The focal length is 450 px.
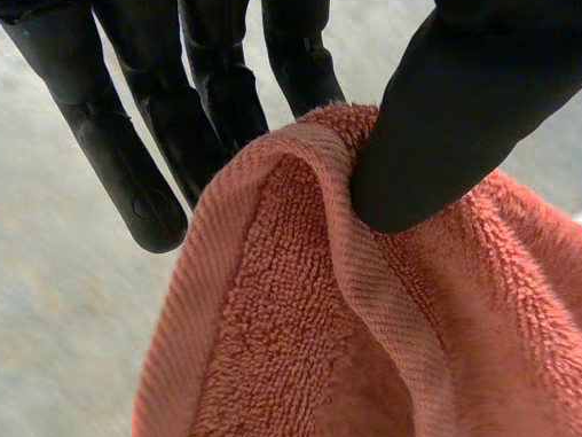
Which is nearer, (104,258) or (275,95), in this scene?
(104,258)

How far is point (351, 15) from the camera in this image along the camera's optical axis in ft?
2.973

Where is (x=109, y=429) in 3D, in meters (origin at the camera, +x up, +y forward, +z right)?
(-0.321, 0.656, -0.276)

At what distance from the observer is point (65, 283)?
2.227ft

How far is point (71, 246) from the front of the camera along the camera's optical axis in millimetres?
691

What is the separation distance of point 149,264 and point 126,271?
3.7 cm

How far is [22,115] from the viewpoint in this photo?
708mm

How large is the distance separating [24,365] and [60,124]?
0.378 meters

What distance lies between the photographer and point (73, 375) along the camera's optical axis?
658 millimetres

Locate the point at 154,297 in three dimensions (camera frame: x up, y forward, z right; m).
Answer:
(-0.127, 0.710, -0.220)

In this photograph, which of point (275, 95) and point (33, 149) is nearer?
point (33, 149)

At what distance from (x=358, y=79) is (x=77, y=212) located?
0.562 meters

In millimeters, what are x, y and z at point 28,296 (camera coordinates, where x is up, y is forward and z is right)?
(-118, 662, -398)

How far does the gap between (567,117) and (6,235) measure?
1118mm

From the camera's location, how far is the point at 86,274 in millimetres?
689

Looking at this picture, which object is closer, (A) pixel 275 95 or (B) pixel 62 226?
(B) pixel 62 226

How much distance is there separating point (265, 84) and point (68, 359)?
22.40 inches

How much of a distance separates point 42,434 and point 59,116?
49.0 cm

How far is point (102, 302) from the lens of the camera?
0.688m

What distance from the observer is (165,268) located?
2.369 feet

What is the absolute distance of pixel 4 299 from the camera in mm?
652
